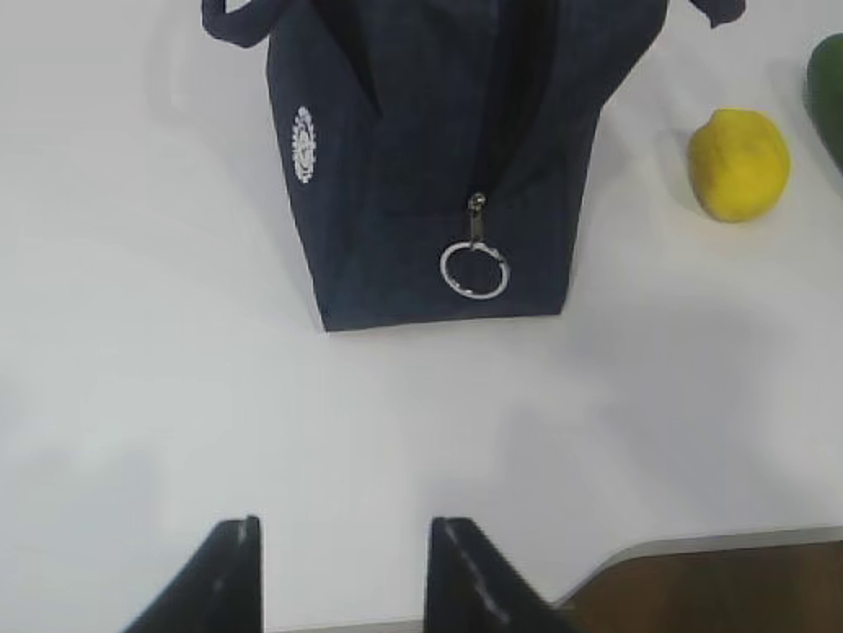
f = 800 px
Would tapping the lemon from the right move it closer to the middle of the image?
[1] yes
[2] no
1
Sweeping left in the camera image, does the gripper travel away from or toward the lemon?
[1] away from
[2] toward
1
